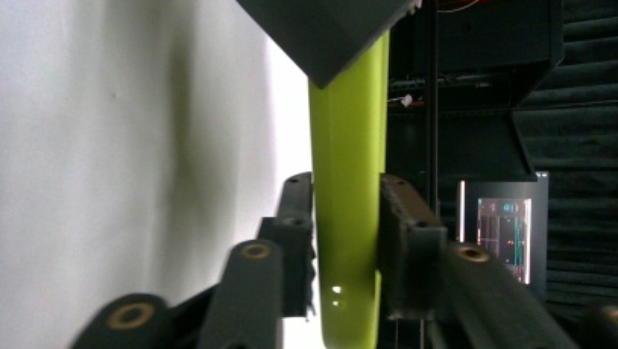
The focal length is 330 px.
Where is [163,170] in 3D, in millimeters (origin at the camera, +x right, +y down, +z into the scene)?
(-49, -1, 112)

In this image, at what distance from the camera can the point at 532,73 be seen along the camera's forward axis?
41.33 inches

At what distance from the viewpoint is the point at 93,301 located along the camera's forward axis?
88 mm

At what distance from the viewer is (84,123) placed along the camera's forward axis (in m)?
0.086

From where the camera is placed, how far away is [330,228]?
0.271 ft

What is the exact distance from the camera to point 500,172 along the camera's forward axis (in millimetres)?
1142

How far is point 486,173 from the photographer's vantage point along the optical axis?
1153mm

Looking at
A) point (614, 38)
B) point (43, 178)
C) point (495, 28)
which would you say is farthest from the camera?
point (614, 38)

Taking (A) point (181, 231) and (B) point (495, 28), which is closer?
(A) point (181, 231)

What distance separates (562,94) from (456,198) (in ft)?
5.603

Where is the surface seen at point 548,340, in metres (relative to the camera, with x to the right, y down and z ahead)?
(0.036, 0.025, 0.049)

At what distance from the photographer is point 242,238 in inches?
6.27

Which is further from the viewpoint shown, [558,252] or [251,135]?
[558,252]

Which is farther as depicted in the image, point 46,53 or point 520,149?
point 520,149

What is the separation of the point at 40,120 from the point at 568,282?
3.069 m

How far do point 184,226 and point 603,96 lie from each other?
2957 mm

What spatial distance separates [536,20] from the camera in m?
0.991

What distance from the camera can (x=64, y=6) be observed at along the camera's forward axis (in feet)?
0.269

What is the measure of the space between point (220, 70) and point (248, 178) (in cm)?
5.3

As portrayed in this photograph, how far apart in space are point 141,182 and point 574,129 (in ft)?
9.450

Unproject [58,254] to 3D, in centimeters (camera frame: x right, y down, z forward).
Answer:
(-6.1, 1.9, 8.0)

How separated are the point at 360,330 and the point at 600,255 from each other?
3.042m

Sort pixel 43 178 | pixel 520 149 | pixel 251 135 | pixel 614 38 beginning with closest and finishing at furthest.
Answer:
1. pixel 43 178
2. pixel 251 135
3. pixel 520 149
4. pixel 614 38
